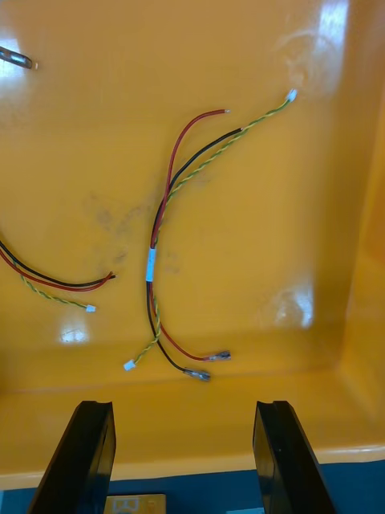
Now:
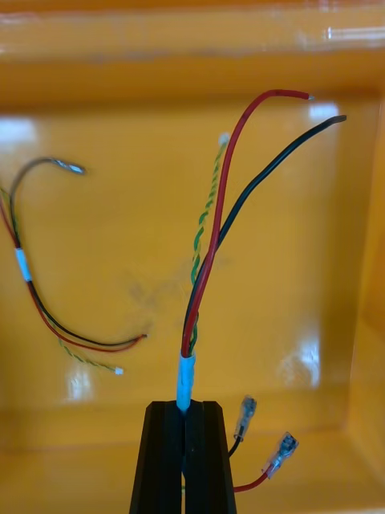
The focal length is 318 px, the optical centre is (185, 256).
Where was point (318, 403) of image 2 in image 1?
[310, 343]
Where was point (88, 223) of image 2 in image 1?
[41, 134]
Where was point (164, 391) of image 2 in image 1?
[142, 330]
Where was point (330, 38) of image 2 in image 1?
out of view
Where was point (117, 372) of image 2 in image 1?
[89, 309]
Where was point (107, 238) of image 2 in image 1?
[65, 153]
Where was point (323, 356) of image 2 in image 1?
[317, 292]
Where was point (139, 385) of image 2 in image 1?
[115, 325]
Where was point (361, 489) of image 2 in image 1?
[349, 426]
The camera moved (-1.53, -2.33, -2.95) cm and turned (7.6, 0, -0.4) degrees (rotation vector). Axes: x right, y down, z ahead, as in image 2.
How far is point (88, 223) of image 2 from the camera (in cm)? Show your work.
In image 1: (41, 134)
Lens distortion: small
Corrected for the turn = (41, 134) rotated by (-7.6, 0, 0.4) degrees = (48, 179)
Shift in y = 179 − 223 = -44 px
Pixels from centre = 179 − 256 = -77 px
Depth = (focal length × move down − pixels from centre × move ahead) ÷ shift = (318 × (-2.33) − (-77) × (-2.95)) ÷ (-44) = (-740.94 − 227.15) ÷ (-44) = -968.09 ÷ (-44) = 22.0 cm
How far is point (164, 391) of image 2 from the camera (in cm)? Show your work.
In image 1: (142, 330)
Lens distortion: small
Corrected for the turn = (142, 330) rotated by (-7.6, 0, 0.4) degrees = (140, 376)
Shift in x = 140 − 164 = -24 px
Pixels from centre = 140 − 185 = -45 px
Depth = (focal length × move right − pixels from centre × move ahead) ÷ shift = (318 × (-1.53) − (-45) × (-2.95)) ÷ (-24) = (-486.54 − 132.75) ÷ (-24) = -619.29 ÷ (-24) = 25.8 cm
